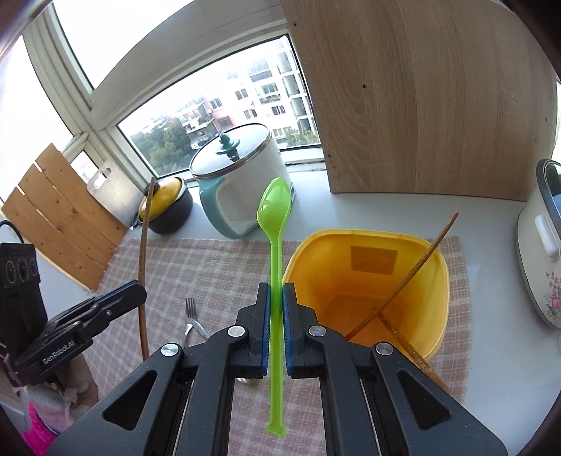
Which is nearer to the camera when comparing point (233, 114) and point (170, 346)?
point (170, 346)

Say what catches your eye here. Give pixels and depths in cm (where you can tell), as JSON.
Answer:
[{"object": "checked cloth", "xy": [217, 267], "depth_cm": 40.3}, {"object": "green plastic spoon", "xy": [275, 246], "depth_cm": 13.0}, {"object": "rice cooker", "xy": [542, 246]}]

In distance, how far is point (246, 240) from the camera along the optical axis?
0.420 metres

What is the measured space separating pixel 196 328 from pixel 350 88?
469mm

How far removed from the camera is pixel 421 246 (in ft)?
0.530

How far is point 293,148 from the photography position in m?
0.524

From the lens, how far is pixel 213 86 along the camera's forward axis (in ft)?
1.356

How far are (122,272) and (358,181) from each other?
25.88 inches

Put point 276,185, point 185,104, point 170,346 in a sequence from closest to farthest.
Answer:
point 170,346, point 276,185, point 185,104

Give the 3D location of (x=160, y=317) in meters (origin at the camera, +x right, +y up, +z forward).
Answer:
(-0.239, -0.172, 0.374)

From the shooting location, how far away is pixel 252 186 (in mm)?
360

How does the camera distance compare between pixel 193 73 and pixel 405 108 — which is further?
pixel 193 73

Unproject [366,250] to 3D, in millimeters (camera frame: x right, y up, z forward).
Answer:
(90, -18, 205)

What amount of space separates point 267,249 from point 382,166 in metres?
0.260

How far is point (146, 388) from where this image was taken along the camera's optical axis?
4.7 cm

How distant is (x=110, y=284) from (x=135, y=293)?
0.544 meters

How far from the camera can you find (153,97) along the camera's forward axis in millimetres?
432

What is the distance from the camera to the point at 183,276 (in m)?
0.418
